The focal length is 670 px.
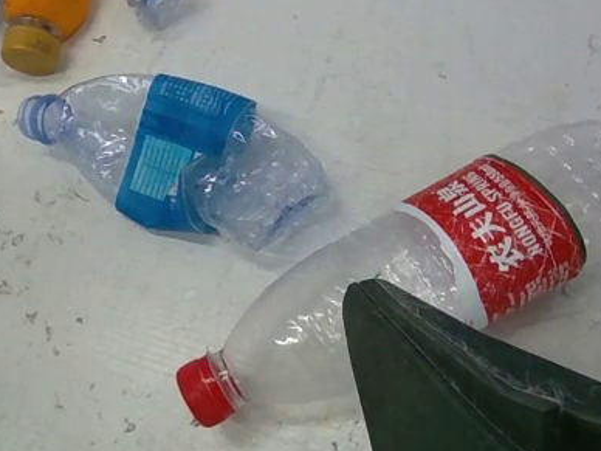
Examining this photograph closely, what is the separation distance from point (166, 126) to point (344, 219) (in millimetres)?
115

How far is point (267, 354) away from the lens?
31.2cm

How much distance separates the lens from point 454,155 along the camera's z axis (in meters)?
0.386

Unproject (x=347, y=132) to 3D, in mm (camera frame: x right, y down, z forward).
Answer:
(26, -54, 403)

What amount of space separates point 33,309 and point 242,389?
0.506 feet

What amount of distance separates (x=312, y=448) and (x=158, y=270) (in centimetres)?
13.0

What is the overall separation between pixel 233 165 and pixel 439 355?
271 millimetres

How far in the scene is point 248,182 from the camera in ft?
1.184

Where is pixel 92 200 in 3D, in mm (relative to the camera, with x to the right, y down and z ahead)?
(-133, -16, 415)

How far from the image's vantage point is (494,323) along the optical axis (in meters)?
0.347

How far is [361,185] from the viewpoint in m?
0.388

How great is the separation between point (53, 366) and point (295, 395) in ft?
0.482

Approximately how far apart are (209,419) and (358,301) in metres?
0.191

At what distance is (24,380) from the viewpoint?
0.372 m

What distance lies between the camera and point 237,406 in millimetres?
318

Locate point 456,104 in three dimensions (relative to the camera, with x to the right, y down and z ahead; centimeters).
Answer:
(8.5, -6.8, 39.9)

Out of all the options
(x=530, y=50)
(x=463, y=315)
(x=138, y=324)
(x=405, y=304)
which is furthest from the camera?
(x=530, y=50)

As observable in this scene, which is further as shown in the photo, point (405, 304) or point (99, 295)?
point (99, 295)

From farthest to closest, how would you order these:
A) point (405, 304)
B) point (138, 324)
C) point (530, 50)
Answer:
point (530, 50) → point (138, 324) → point (405, 304)

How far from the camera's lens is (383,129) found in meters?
0.400

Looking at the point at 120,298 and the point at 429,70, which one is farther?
the point at 429,70

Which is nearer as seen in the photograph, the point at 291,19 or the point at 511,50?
the point at 511,50

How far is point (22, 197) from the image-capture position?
42.5 cm
